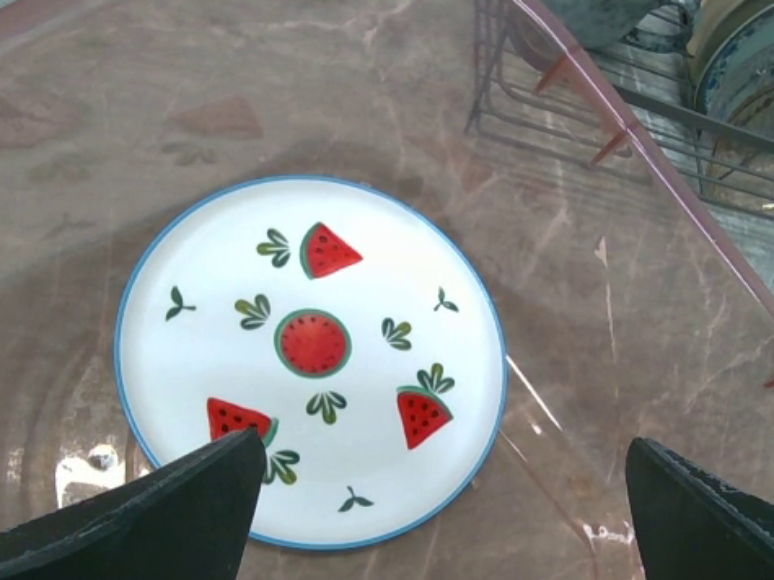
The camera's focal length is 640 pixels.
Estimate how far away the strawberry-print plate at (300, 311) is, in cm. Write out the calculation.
Real size: about 20.9 cm
Edge pixels: (154, 243), (473, 474)
Size in pixels = sqrt((473 - 154)^2 + (474 - 243)^2) = 394 px
Distance from the camera = focal length * real size / size in pixels = 640 * 20.9 / 394 = 33.9 cm
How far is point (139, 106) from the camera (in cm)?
35.8
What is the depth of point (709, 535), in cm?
9.8
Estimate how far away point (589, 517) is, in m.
0.400
